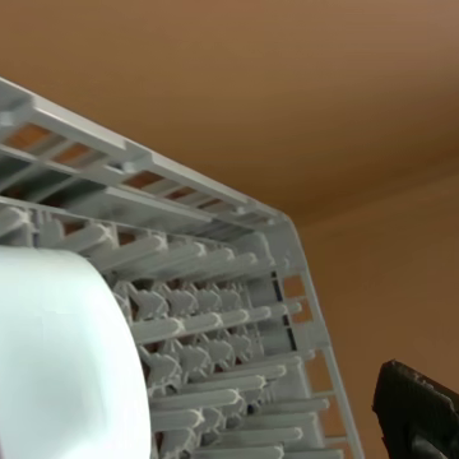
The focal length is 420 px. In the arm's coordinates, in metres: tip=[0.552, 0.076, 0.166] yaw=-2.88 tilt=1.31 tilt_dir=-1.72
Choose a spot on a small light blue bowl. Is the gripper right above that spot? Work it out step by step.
Small light blue bowl: pixel (49, 351)
Spot straight below the gripper: (61, 404)
Error right in the image ≈ -0.006 m
Error up in the image ≈ 0.014 m
Image right, in the arm's axes = (cos(yaw), sin(yaw)) = (cos(-2.88), sin(-2.88)) = (-0.966, -0.259)
Image up, in the arm's axes = (-sin(yaw), cos(yaw)) = (0.259, -0.966)
Move = error right × image right + error up × image up = -0.006 × (-0.966, -0.259) + 0.014 × (0.259, -0.966) = (0.009, -0.012) m
Target = tip + move = (0.552, 0.076) + (0.009, -0.012) = (0.561, 0.064) m
Length of the move = √(0.009² + (-0.012)²) = 0.015 m
Lined up (within 0.02 m)? 0.015 < 0.02, so yes
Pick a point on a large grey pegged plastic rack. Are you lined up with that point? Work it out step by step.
Large grey pegged plastic rack: pixel (208, 256)
Spot straight below the gripper: (61, 404)
Error right in the image ≈ 0.222 m
Error up in the image ≈ 0.203 m
Image right, in the arm's axes = (cos(yaw), sin(yaw)) = (cos(-2.88), sin(-2.88)) = (-0.966, -0.259)
Image up, in the arm's axes = (-sin(yaw), cos(yaw)) = (0.259, -0.966)
Move = error right × image right + error up × image up = 0.222 × (-0.966, -0.259) + 0.203 × (0.259, -0.966) = (-0.162, -0.254) m
Target = tip + move = (0.552, 0.076) + (-0.162, -0.254) = (0.390, -0.178) m
Length of the move = √((-0.162)² + (-0.254)²) = 0.301 m
Lined up (within 0.02 m)? 0.301 ≥ 0.02, so no
